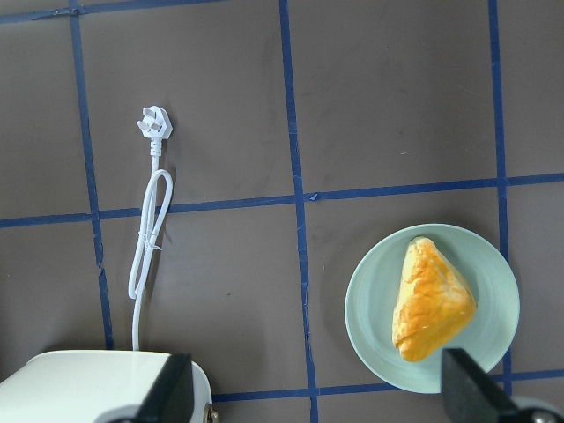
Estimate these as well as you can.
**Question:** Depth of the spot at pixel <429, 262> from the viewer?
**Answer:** 44.3 cm

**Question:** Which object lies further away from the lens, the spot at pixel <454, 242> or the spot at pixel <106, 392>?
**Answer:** the spot at pixel <454, 242>

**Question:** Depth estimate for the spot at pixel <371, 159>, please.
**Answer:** 47.3 cm

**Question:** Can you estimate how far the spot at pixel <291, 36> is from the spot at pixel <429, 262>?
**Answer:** 29.5 cm

